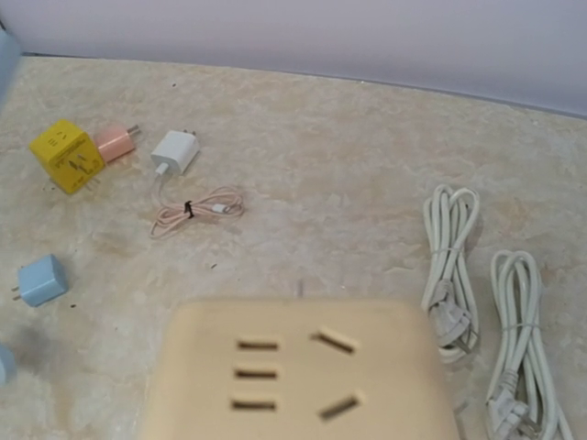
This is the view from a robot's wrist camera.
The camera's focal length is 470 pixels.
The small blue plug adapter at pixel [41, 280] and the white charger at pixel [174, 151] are 202mm apart.
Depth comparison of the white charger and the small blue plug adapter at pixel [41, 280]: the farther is the white charger.
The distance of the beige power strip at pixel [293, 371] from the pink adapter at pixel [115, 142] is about 537mm.
